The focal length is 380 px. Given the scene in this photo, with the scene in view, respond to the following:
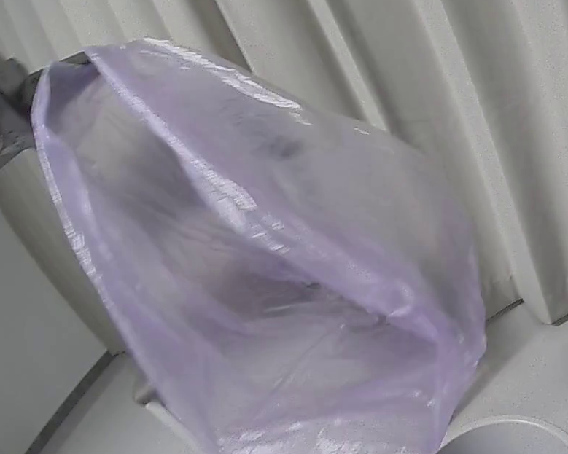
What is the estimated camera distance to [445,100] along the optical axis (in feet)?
2.353

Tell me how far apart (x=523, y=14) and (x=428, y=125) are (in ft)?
0.907

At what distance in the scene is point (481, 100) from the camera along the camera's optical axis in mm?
585

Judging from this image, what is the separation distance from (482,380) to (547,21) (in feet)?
2.351

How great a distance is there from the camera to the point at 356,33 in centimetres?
69.5

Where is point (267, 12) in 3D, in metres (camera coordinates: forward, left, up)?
(0.819, 0.062, 0.457)

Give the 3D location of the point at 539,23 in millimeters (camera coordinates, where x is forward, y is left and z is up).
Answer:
(503, -369, 360)

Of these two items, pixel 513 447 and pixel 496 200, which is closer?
pixel 513 447

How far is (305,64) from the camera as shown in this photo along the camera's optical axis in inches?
33.35

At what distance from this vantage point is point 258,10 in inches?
32.25

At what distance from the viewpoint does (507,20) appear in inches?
21.61

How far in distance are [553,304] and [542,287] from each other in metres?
0.058

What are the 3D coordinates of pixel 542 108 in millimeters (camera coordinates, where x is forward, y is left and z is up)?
(572, -433, 241)

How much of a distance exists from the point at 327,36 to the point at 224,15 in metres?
0.227

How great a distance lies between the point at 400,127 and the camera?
0.729 m

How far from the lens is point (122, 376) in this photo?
96.50 inches

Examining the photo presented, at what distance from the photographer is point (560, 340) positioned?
64.1cm

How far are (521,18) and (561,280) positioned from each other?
0.538 metres

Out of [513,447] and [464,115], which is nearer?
[513,447]

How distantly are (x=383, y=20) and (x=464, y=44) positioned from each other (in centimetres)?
18.4
